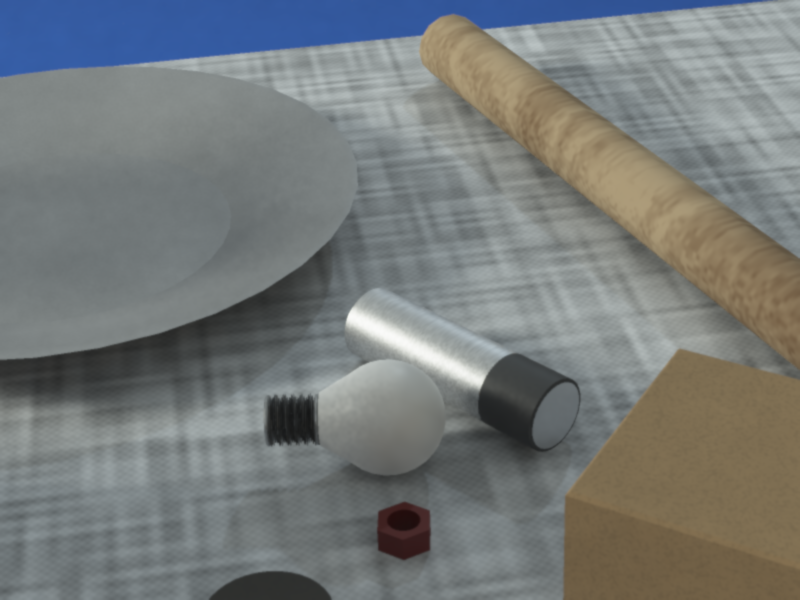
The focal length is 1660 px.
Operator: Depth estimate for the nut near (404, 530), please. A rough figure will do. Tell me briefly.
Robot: 41 cm from the camera.
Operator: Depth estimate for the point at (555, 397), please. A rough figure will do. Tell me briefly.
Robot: 43 cm from the camera.
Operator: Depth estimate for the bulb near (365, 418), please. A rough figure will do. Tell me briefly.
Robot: 42 cm from the camera.
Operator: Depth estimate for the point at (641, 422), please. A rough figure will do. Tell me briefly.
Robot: 33 cm from the camera.
